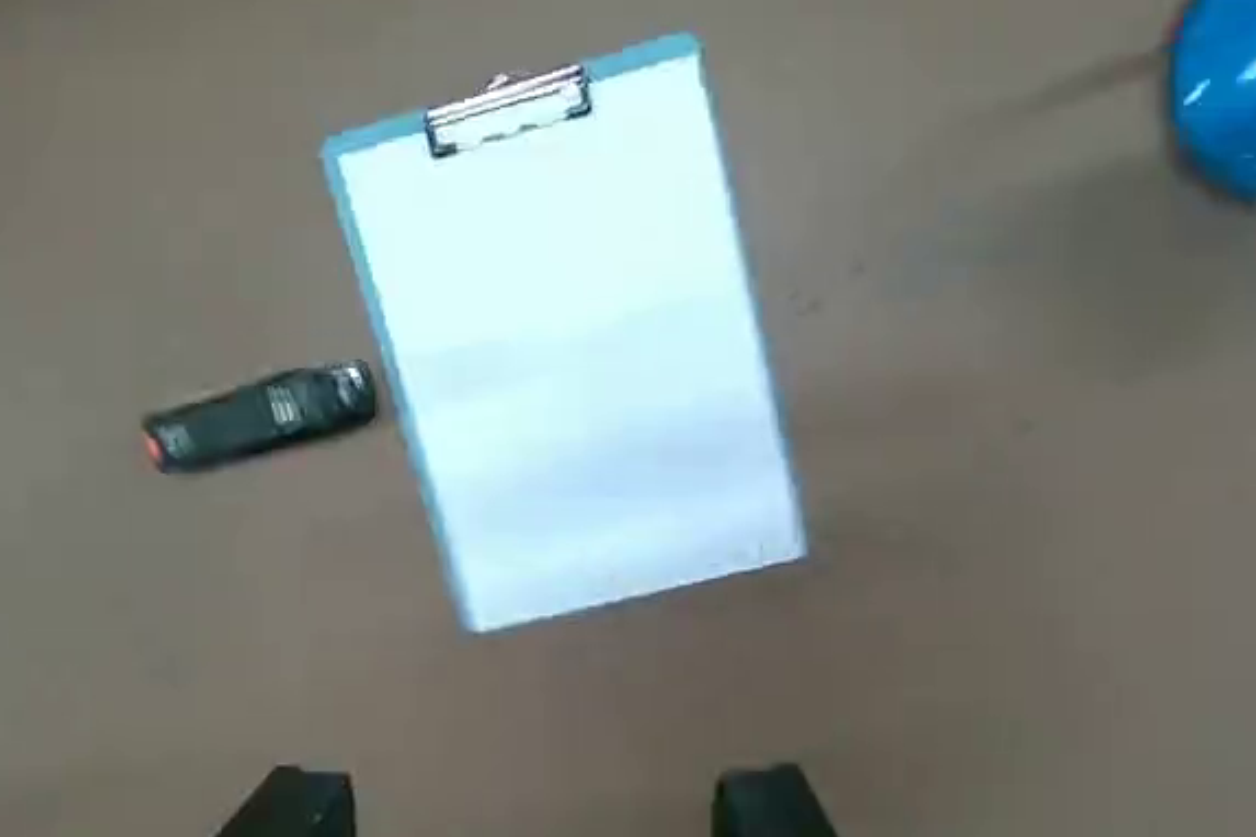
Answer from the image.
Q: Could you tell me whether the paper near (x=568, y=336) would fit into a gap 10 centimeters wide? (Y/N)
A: N
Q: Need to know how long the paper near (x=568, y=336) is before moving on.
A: Around 31.1 centimeters
